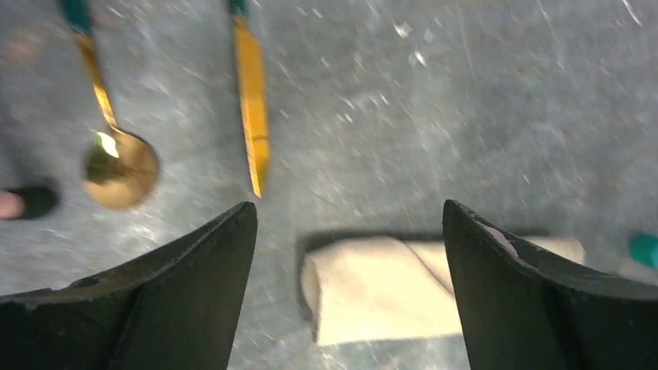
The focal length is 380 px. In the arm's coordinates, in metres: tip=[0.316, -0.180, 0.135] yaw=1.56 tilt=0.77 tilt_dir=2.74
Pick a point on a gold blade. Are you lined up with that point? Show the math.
Gold blade: pixel (248, 59)
Spot straight below the gripper: (287, 159)
Gap right in the image ~ -0.025 m
Gap up in the image ~ 0.068 m
Image right, in the arm's axes = (cos(yaw), sin(yaw)) = (cos(1.56), sin(1.56)) = (0.011, 1.000)
Image up, in the arm's axes = (-sin(yaw), cos(yaw)) = (-1.000, 0.011)
Move = gap right * image right + gap up * image up = -0.025 * (0.011, 1.000) + 0.068 * (-1.000, 0.011) = (-0.068, -0.024) m
Target = tip + move = (0.316, -0.180) + (-0.068, -0.024) = (0.248, -0.204) m
Length of the move = sqrt((-0.068)**2 + (-0.024)**2) = 0.072 m
Lined up (within 0.02 m)? 0.072 >= 0.02, so no
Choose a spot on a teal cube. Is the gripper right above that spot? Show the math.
Teal cube: pixel (648, 246)
Spot straight below the gripper: (287, 159)
Gap right in the image ~ 0.391 m
Gap up in the image ~ -0.122 m
Image right, in the arm's axes = (cos(yaw), sin(yaw)) = (cos(1.56), sin(1.56)) = (0.011, 1.000)
Image up, in the arm's axes = (-sin(yaw), cos(yaw)) = (-1.000, 0.011)
Move = gap right * image right + gap up * image up = 0.391 * (0.011, 1.000) + (-0.122) * (-1.000, 0.011) = (0.126, 0.390) m
Target = tip + move = (0.316, -0.180) + (0.126, 0.390) = (0.442, 0.210) m
Length of the move = sqrt(0.126**2 + 0.390**2) = 0.410 m
Lined up (within 0.02 m)? 0.410 >= 0.02, so no
